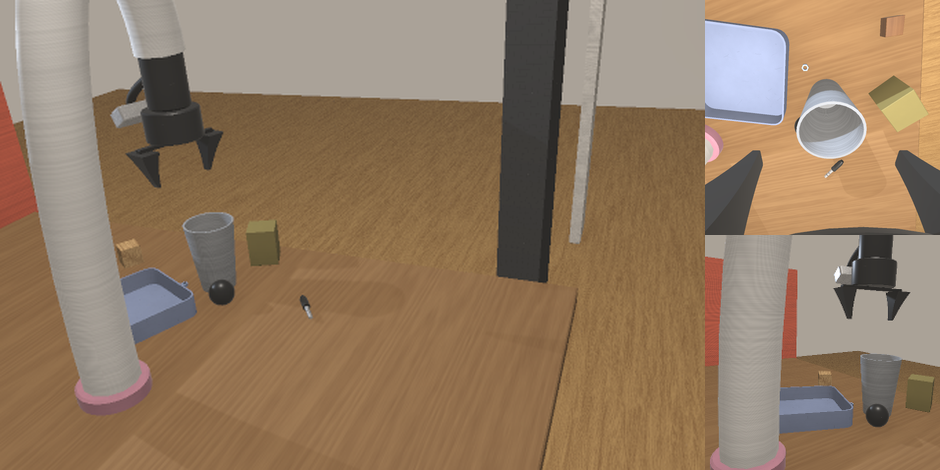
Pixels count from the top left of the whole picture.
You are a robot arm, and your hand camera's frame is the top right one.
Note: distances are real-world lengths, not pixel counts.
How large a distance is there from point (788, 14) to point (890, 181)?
15.72 inches

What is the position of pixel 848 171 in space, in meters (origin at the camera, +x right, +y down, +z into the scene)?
(0.058, 0.122, 0.377)

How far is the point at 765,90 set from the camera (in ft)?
0.883

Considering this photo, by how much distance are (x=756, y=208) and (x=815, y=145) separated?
14.28 inches

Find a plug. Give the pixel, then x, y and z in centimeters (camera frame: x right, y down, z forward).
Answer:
[835, 168], at (2.6, 10.9, 35.6)

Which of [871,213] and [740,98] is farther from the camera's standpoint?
[871,213]

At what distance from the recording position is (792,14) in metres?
0.220

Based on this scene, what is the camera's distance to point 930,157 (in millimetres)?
1528

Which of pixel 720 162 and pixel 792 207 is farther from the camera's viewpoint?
pixel 792 207

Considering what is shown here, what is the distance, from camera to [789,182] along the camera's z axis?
1.283 feet

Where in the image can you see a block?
[898,103]

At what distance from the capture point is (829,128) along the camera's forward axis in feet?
0.803

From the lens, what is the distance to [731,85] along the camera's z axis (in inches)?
10.31

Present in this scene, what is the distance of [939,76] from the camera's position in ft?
3.762

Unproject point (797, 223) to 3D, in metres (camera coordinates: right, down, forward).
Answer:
(-0.075, 0.318, 0.486)

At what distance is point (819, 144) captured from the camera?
8.47 inches

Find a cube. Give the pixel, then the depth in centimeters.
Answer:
(892, 26), 21.3 centimeters

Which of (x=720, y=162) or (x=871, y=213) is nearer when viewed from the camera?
(x=720, y=162)

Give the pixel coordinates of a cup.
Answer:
[830, 122]

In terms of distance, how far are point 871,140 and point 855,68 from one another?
0.494 feet

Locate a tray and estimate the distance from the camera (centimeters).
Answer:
[733,69], 24.9 centimeters

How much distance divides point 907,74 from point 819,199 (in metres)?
0.355

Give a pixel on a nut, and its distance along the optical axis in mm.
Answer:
[804, 69], 254 mm
